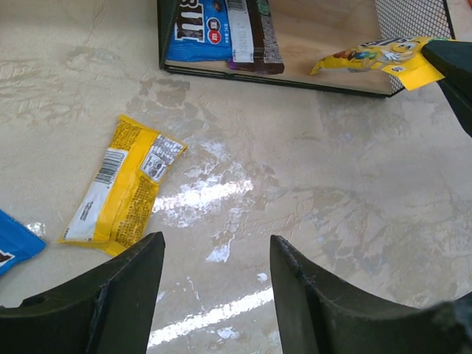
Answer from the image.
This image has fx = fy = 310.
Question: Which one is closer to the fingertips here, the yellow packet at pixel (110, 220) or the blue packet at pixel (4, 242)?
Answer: The yellow packet

